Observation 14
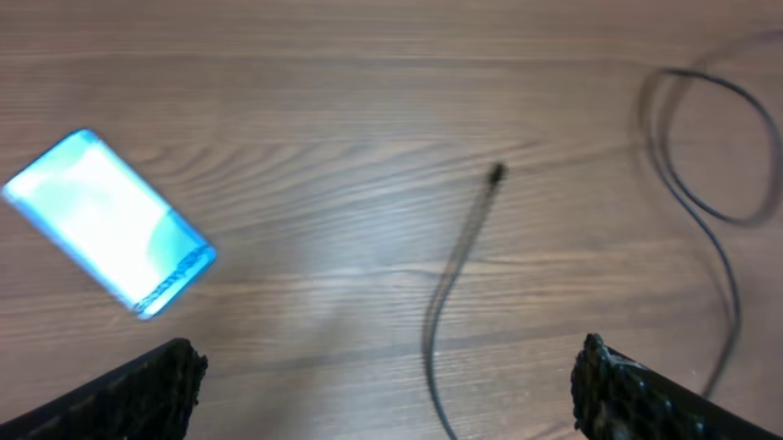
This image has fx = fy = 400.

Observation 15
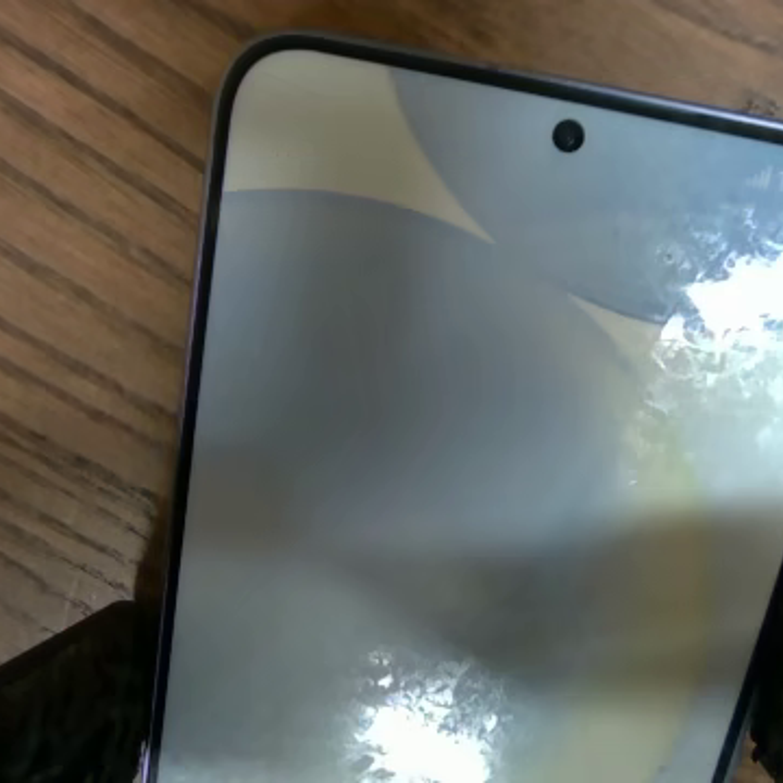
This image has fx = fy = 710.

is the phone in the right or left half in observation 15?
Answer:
right
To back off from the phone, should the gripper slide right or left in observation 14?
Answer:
right
